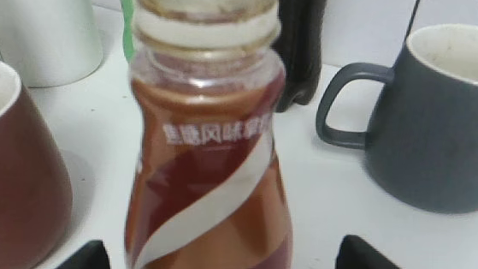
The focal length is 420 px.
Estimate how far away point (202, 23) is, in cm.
7.9
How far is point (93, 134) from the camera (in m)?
0.29
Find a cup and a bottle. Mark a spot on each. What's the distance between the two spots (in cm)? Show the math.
Cup: pixel (430, 141), depth ≈ 21.6 cm
Bottle: pixel (208, 224), depth ≈ 10.6 cm
Difference across the image ≈ 11.2 cm
Depth difference = 21.6 - 10.6 = 11.0 cm
Distance = √(difference across the image² + depth difference²) = √(11.2² + 11.0²) = 15.7 cm
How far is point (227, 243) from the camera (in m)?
0.11
